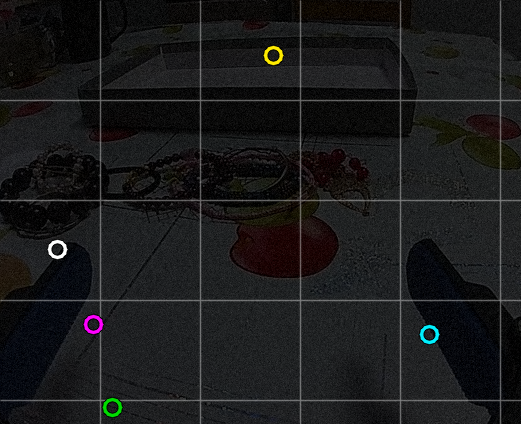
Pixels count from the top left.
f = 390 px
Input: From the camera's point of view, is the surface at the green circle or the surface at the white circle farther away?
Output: surface at the white circle
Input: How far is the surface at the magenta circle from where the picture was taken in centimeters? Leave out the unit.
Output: 15.6
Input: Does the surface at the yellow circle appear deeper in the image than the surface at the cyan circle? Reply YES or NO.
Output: YES
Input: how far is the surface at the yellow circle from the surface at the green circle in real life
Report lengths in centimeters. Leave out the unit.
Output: 42.4
